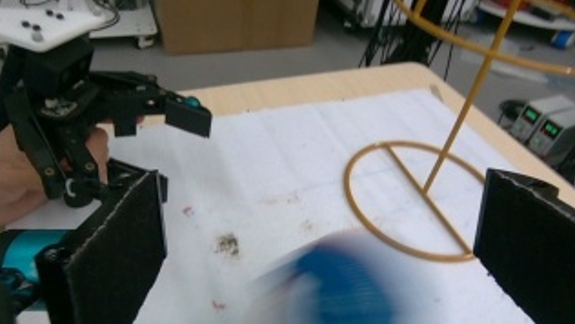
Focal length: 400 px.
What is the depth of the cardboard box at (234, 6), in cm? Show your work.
Actual span ≈ 73.5 cm
Endpoints: (155, 6), (317, 6)
Apparent span = 317 − 155 = 162 px
Depth = focal length × actual span ÷ apparent span = 400 × 73.5 ÷ 162 = 181.5 cm
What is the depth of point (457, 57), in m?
2.168
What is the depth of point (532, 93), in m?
1.933
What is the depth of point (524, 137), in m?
1.579
